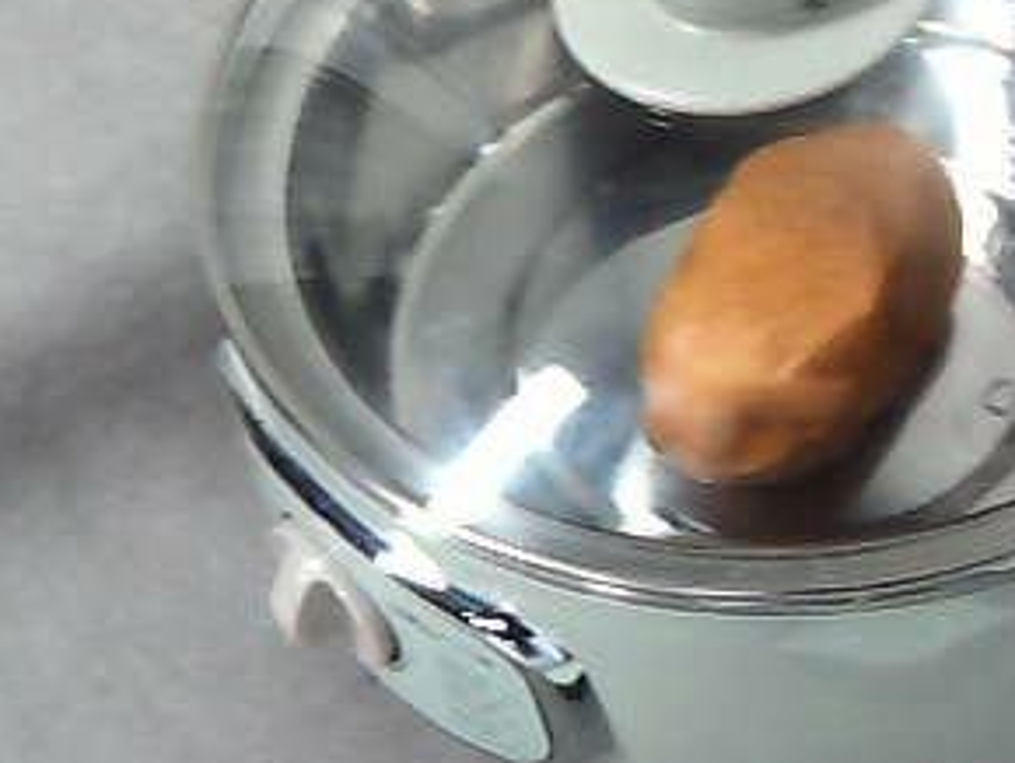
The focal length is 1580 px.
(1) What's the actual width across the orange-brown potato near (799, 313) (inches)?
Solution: 2.4 in
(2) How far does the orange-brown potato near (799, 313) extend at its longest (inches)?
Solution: 3.5 in
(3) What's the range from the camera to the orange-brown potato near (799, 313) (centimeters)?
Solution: 33.2 cm
